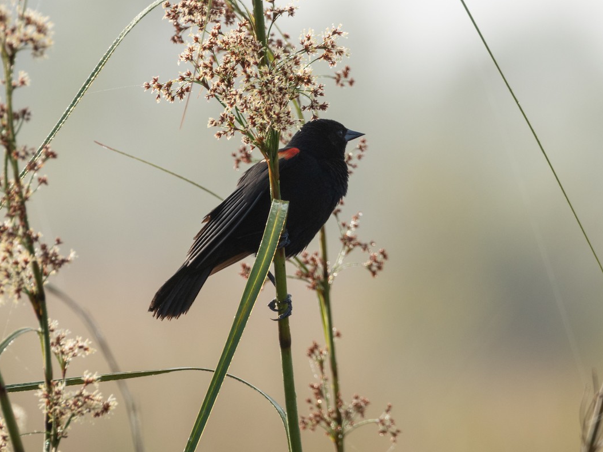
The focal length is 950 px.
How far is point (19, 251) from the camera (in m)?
0.402
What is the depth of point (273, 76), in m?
0.461
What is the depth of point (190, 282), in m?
0.681
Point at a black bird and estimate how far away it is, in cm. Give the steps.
Pixel: (251, 209)
Opposite edges: (150, 310), (361, 133)
Size in pixels = √((361 - 150)² + (310 - 133)²) = 275 px
Actual size ≈ 20.5 cm
Distance = focal length · actual size / size in pixels = 950 · 20.5 / 275 = 70.8 cm
